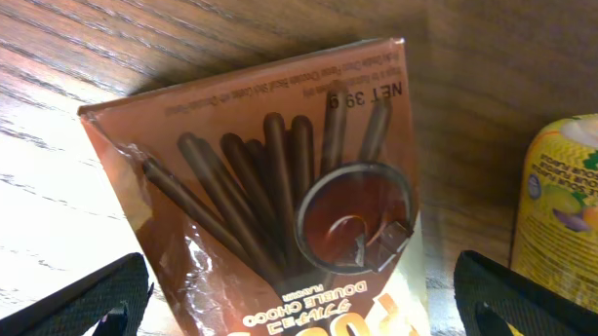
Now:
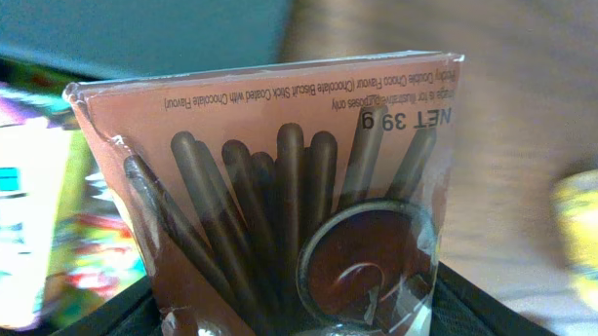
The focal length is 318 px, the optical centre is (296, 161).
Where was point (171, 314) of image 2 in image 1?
on the gripper
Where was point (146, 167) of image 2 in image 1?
moved
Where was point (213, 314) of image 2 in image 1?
moved
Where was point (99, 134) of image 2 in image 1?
moved
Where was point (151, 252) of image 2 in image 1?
moved
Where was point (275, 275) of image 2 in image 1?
moved
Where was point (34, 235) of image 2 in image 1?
out of view
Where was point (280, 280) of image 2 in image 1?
moved
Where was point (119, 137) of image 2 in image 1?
moved
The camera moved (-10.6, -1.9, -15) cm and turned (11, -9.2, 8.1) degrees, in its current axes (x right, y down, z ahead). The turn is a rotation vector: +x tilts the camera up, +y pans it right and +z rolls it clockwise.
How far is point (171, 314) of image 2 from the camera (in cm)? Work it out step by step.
Match in image 1: it moves with the camera, so can't triangulate
Depth ≈ 7.0 cm
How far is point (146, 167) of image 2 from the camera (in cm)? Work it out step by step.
Match in image 1: it moved, so can't triangulate
Depth ≈ 6.3 cm
